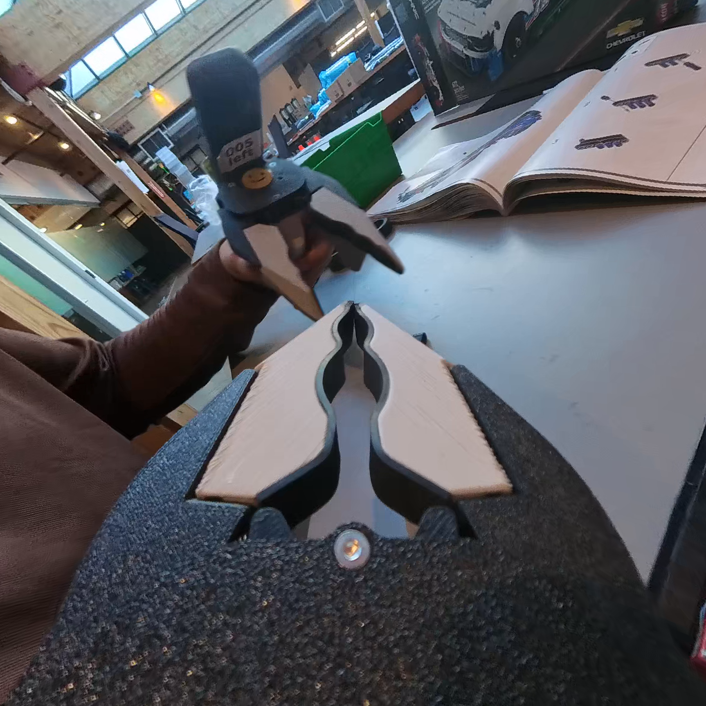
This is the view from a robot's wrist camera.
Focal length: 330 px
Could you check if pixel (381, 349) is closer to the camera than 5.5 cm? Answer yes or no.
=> no
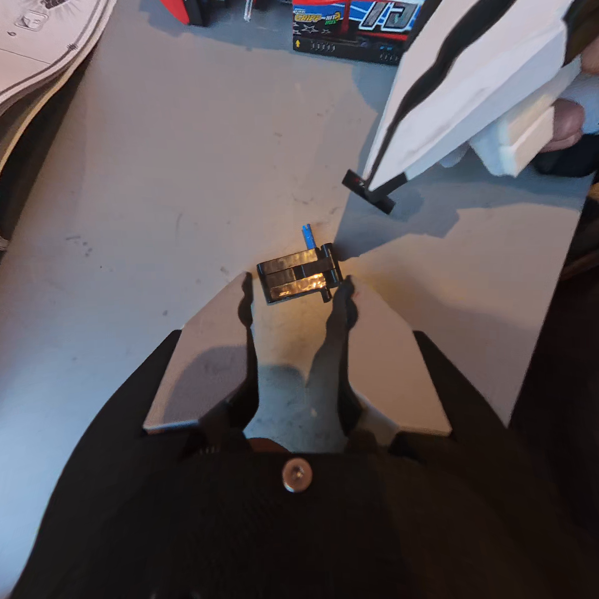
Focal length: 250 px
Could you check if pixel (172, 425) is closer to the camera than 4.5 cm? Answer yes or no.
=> no
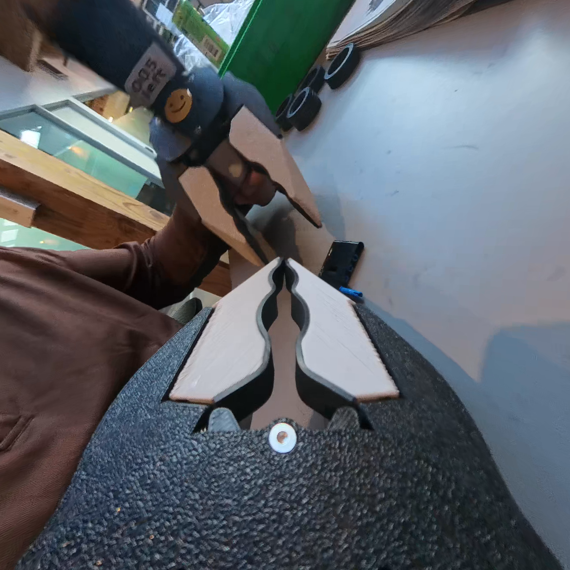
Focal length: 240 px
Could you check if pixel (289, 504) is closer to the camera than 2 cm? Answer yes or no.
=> no
